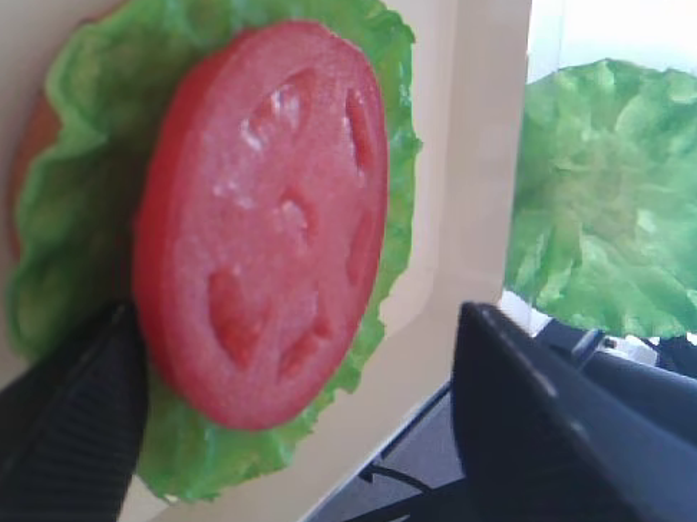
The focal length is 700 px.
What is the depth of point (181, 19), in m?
0.125
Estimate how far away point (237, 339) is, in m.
0.120
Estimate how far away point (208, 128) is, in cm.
10.8
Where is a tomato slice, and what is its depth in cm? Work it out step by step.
Location: (261, 214)
Endpoints: (213, 419), (312, 21)
Size in pixels = sqrt((312 - 213)**2 + (419 - 21)**2) = 410 px
True size ~ 7.2 cm
Depth = focal length * true size / size in pixels = 700 * 7.2 / 410 = 12.3 cm
